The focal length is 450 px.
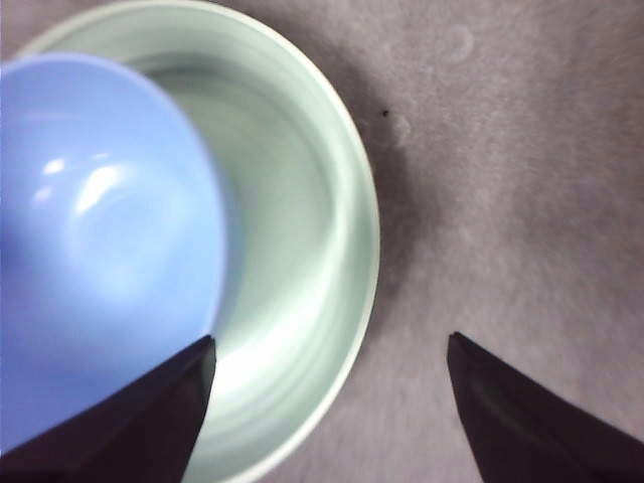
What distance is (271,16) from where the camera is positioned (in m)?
0.208

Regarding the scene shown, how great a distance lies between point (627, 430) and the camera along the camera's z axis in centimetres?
16.6

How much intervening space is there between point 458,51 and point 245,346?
15.4cm

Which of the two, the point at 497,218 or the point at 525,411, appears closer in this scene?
the point at 525,411

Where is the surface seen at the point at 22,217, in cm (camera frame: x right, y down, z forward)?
(-13.9, -1.0, 20.6)

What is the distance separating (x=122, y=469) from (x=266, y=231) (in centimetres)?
12.9

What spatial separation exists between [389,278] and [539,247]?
5.9 cm

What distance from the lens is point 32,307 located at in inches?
7.95

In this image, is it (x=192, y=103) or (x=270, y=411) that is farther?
(x=192, y=103)

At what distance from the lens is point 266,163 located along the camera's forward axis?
202mm

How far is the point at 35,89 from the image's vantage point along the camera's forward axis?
172mm

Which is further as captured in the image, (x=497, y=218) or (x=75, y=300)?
(x=75, y=300)

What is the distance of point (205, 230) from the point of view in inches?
8.04

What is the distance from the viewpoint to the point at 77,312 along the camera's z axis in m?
0.206

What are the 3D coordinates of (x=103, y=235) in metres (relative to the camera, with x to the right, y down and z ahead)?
(-0.107, -0.002, 0.215)

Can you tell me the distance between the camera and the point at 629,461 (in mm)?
67

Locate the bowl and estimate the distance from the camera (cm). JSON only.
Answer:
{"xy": [91, 231], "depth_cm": 21.5}

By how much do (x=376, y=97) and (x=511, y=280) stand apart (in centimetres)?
9.4
